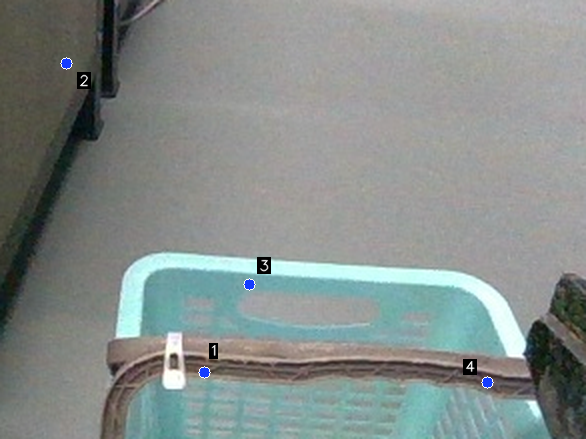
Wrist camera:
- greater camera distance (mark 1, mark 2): mark 2
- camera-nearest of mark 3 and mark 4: mark 4
